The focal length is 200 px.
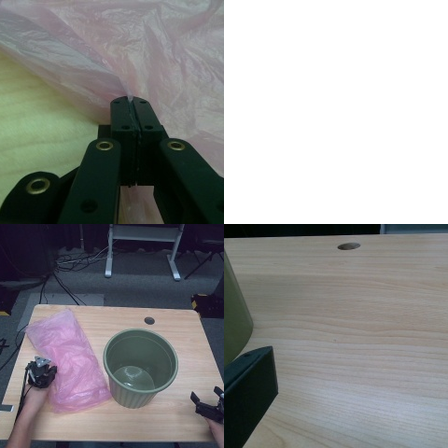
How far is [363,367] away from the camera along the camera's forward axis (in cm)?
17.5

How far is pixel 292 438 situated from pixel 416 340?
13.4 centimetres

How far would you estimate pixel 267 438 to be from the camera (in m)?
0.14

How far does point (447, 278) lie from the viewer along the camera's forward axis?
27.0 centimetres

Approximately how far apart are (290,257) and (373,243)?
17.4cm

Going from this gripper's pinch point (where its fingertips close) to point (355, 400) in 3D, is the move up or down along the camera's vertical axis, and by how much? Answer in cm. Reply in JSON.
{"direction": "down", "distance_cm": 4.2}

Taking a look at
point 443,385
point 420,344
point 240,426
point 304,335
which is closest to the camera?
point 240,426

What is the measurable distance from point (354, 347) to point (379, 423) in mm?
77

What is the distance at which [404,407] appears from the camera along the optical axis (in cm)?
14.1

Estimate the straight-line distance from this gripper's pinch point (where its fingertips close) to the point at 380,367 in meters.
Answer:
0.07

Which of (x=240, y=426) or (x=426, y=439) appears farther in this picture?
(x=426, y=439)

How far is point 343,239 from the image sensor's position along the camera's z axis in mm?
476

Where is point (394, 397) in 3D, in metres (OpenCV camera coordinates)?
(0.044, 0.046, 0.148)

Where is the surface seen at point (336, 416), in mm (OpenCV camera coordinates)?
(1, 57, 145)

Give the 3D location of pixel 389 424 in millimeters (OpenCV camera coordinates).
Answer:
(37, 60, 134)

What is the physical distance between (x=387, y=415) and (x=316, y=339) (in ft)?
0.35

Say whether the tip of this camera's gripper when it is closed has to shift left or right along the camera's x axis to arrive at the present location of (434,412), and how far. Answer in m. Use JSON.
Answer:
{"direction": "right", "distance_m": 0.048}

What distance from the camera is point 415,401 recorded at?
0.14 metres

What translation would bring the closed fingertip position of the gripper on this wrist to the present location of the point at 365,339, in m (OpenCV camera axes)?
(0.009, -0.003, 0.091)

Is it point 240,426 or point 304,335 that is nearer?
point 240,426

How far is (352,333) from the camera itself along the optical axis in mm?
211

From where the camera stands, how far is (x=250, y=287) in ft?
1.08

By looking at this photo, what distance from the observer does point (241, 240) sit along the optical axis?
1.911 ft

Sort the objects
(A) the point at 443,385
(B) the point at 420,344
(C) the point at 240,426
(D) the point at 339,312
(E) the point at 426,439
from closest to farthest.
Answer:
(C) the point at 240,426, (E) the point at 426,439, (A) the point at 443,385, (B) the point at 420,344, (D) the point at 339,312

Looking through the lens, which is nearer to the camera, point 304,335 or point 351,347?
point 351,347

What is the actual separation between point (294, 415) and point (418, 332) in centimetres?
13.6

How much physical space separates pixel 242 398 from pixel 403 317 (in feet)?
0.61
